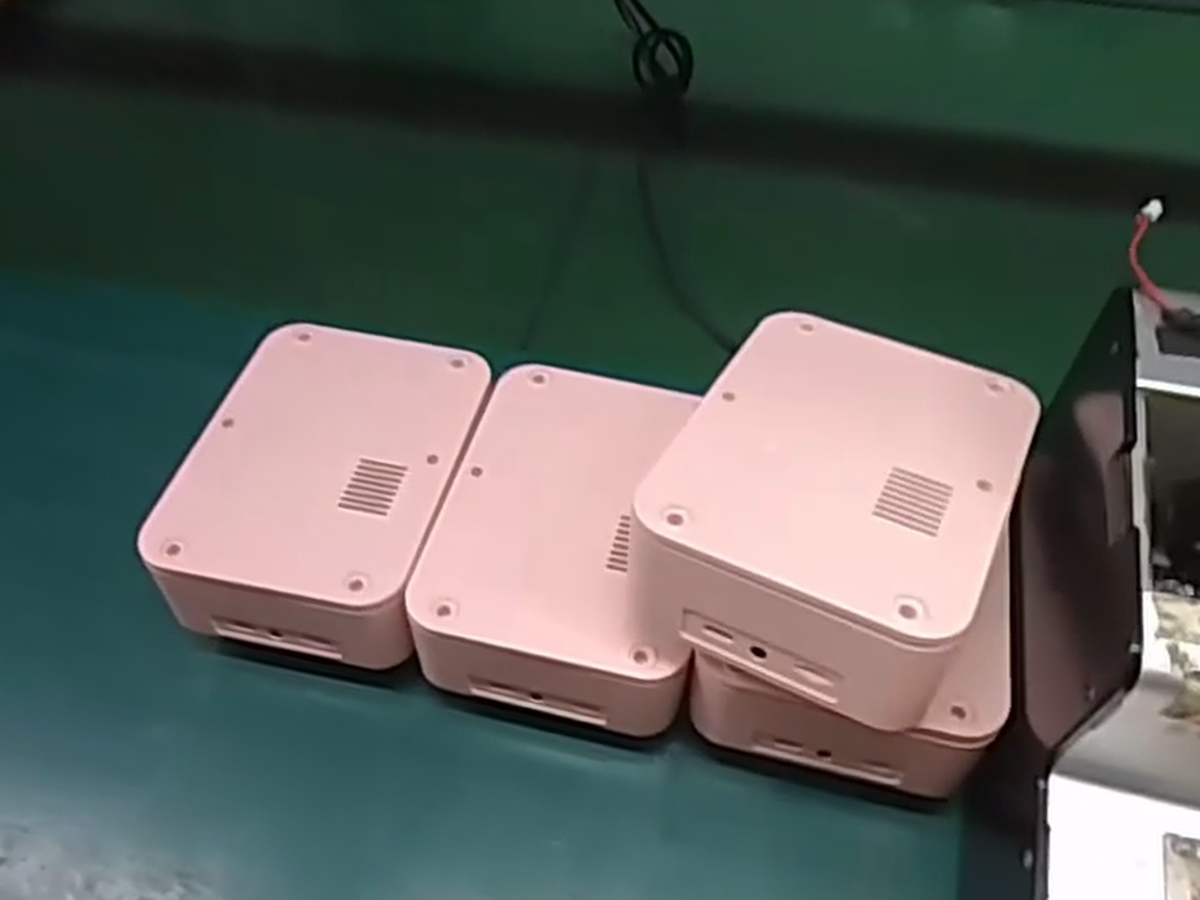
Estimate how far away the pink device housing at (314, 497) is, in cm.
40.3
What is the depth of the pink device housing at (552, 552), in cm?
38.8
